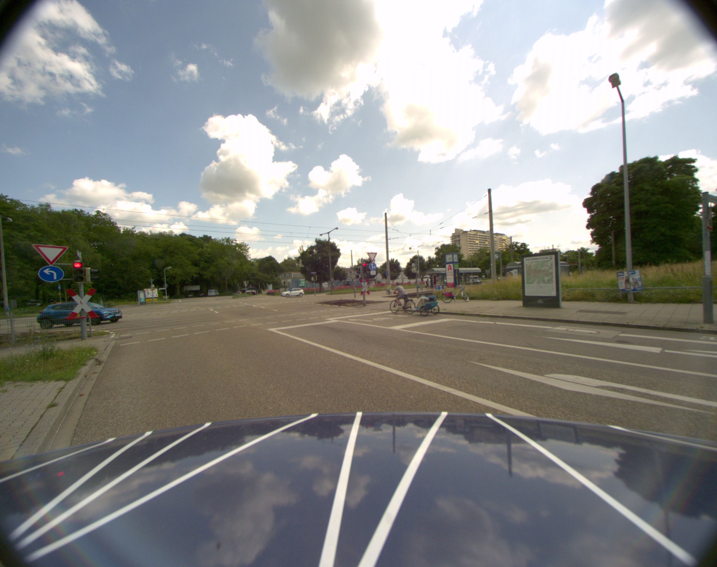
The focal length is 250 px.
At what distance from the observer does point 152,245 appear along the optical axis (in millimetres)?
62428

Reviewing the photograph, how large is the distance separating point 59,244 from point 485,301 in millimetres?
57913

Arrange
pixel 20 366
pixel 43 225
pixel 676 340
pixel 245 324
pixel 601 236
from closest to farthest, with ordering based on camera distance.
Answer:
pixel 20 366 → pixel 676 340 → pixel 245 324 → pixel 43 225 → pixel 601 236

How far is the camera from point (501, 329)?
8.31m

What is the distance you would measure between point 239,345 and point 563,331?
981 centimetres

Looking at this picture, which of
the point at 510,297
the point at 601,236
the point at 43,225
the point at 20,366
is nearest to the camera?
the point at 20,366

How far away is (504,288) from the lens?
670 inches

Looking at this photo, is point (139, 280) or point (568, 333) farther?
point (139, 280)

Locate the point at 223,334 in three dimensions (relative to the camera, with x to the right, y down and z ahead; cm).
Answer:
(-543, 190, 1003)

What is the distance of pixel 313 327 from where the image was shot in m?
10.4

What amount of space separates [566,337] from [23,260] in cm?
5807

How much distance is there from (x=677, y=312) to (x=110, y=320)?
90.8 feet

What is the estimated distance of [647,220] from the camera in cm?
3961

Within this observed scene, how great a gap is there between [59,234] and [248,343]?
54.1 meters

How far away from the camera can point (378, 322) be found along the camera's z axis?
36.2ft

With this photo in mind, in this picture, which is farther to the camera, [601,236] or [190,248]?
[190,248]

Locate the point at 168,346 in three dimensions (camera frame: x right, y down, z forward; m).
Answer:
(-6.46, 2.02, 8.50)

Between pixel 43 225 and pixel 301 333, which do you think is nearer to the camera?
pixel 301 333

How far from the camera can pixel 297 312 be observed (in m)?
17.6

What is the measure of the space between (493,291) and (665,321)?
8.17 metres

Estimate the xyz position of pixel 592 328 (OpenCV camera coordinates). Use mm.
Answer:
(7108, 1290, 7690)

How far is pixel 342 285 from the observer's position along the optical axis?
238ft

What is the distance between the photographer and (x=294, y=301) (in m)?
28.7
